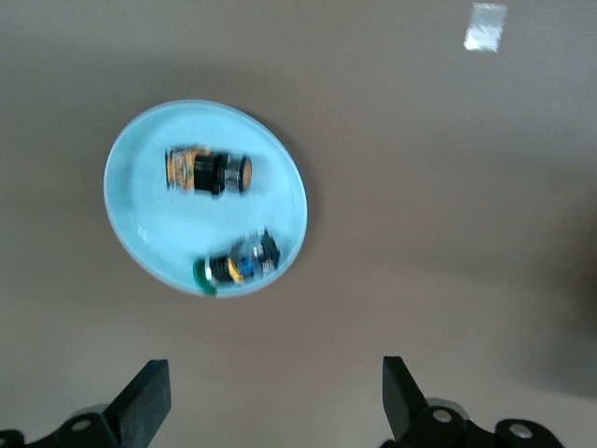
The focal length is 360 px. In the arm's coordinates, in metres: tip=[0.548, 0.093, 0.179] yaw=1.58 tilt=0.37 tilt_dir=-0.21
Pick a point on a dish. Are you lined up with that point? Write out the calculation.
Dish: pixel (139, 177)
Spot straight below the gripper: (304, 213)
Error right in the image ≈ -0.154 m
Error up in the image ≈ 0.027 m
Image right, in the arm's axes = (cos(yaw), sin(yaw)) = (cos(1.58), sin(1.58)) = (-0.009, 1.000)
Image up, in the arm's axes = (-sin(yaw), cos(yaw)) = (-1.000, -0.009)
Move = error right × image right + error up × image up = -0.154 × (-0.009, 1.000) + 0.027 × (-1.000, -0.009) = (-0.026, -0.154) m
New position = tip + move = (0.548, 0.093) + (-0.026, -0.154) = (0.522, -0.061) m
Length of the move = √((-0.026)² + (-0.154)²) = 0.156 m
Lined up (within 0.02 m)? 0.156 ≥ 0.02, so no
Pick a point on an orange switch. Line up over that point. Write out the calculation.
Orange switch: pixel (207, 171)
Spot straight below the gripper: (304, 213)
Error right in the image ≈ -0.078 m
Error up in the image ≈ 0.043 m
Image right, in the arm's axes = (cos(yaw), sin(yaw)) = (cos(1.58), sin(1.58)) = (-0.009, 1.000)
Image up, in the arm's axes = (-sin(yaw), cos(yaw)) = (-1.000, -0.009)
Move = error right × image right + error up × image up = -0.078 × (-0.009, 1.000) + 0.043 × (-1.000, -0.009) = (-0.042, -0.078) m
New position = tip + move = (0.548, 0.093) + (-0.042, -0.078) = (0.506, 0.015) m
Length of the move = √((-0.042)² + (-0.078)²) = 0.089 m
Lined up before moving (within 0.02 m)? 0.089 ≥ 0.02, so no
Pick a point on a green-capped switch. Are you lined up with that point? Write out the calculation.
Green-capped switch: pixel (234, 266)
Spot straight below the gripper: (304, 213)
Error right in the image ≈ -0.062 m
Error up in the image ≈ -0.045 m
Image right, in the arm's axes = (cos(yaw), sin(yaw)) = (cos(1.58), sin(1.58)) = (-0.009, 1.000)
Image up, in the arm's axes = (-sin(yaw), cos(yaw)) = (-1.000, -0.009)
Move = error right × image right + error up × image up = -0.062 × (-0.009, 1.000) + (-0.045) × (-1.000, -0.009) = (0.046, -0.062) m
New position = tip + move = (0.548, 0.093) + (0.046, -0.062) = (0.594, 0.031) m
Length of the move = √(0.046² + (-0.062)²) = 0.077 m
Lined up (within 0.02 m)? 0.077 ≥ 0.02, so no
